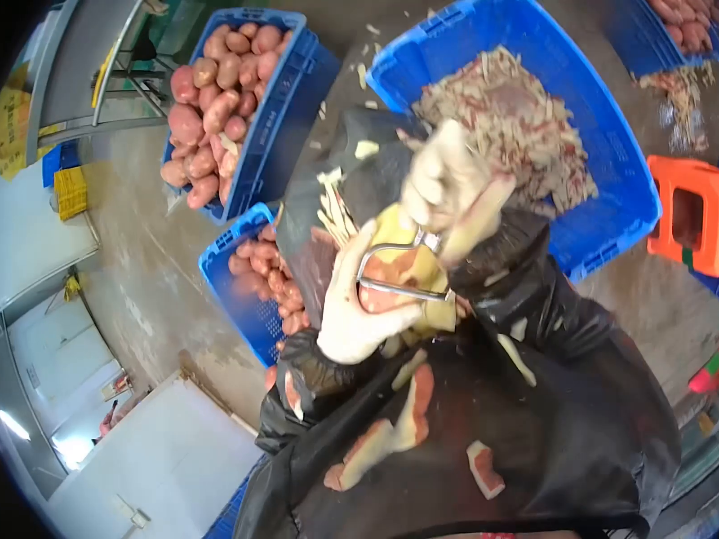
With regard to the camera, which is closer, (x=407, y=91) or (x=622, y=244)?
(x=622, y=244)

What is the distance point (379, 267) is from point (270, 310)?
0.765 metres

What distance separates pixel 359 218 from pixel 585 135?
61.5 centimetres

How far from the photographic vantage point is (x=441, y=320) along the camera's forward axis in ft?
1.032

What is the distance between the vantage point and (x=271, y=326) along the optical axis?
0.916 meters

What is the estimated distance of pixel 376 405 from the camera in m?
0.239

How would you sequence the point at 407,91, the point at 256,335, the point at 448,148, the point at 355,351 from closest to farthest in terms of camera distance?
the point at 448,148, the point at 355,351, the point at 407,91, the point at 256,335

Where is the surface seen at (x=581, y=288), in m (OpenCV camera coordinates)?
(0.697, 0.065, 0.662)

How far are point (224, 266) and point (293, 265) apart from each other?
1.559ft

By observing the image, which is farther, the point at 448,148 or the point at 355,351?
the point at 355,351

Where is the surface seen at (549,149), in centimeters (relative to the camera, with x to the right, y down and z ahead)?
(47.5, -30.9, 52.8)

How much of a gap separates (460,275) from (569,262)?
1.276 feet

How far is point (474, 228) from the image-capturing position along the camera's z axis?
18.1 cm

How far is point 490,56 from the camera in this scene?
519 millimetres

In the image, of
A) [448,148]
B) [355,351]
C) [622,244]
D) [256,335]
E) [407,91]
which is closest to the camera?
[448,148]

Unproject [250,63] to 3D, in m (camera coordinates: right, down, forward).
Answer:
(-0.279, -0.489, 0.488)

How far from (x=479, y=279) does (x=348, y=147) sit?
229 millimetres

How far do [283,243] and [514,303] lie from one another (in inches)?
13.90

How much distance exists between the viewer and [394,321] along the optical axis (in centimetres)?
25.7

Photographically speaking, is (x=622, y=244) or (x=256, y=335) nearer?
(x=622, y=244)

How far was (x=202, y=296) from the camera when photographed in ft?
4.157

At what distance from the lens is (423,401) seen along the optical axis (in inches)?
8.68

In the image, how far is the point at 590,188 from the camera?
1.796ft
